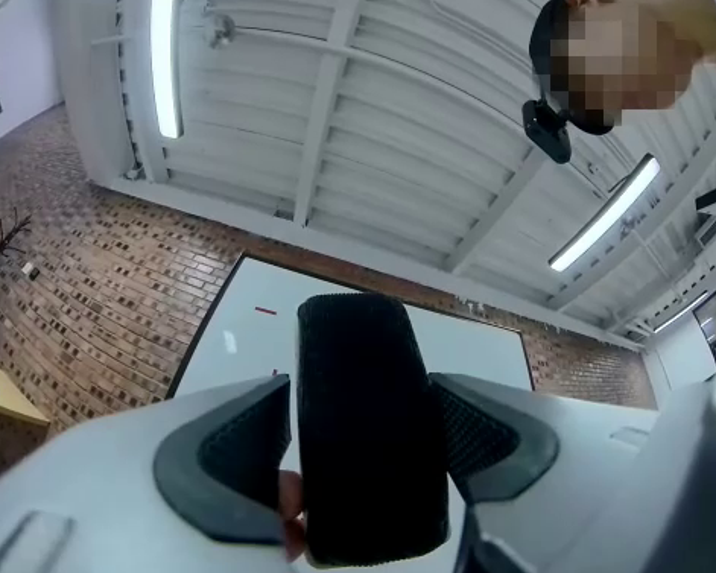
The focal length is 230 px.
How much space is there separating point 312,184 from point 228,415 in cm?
176.5

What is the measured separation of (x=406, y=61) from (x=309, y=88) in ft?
2.133

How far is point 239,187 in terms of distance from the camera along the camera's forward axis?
6.143ft

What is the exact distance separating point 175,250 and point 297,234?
940 millimetres

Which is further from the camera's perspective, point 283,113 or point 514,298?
point 514,298

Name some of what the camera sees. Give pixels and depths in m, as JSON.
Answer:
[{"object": "eraser", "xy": [373, 430], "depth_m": 0.094}]

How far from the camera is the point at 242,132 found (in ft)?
4.737

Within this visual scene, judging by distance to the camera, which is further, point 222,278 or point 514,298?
point 514,298

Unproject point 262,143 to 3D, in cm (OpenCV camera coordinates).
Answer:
(-75.2, -110.7, 151.1)

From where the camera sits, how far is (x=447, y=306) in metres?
1.871

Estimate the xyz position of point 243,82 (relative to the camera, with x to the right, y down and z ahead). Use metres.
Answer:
(-0.798, -1.399, 1.136)

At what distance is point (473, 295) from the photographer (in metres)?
2.060

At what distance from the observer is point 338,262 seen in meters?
1.786

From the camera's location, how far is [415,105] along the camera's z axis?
47.54 inches

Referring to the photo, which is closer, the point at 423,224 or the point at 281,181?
the point at 281,181

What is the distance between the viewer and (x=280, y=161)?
1.630m

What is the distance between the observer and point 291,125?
1.392 metres

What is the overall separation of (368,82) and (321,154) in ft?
1.947
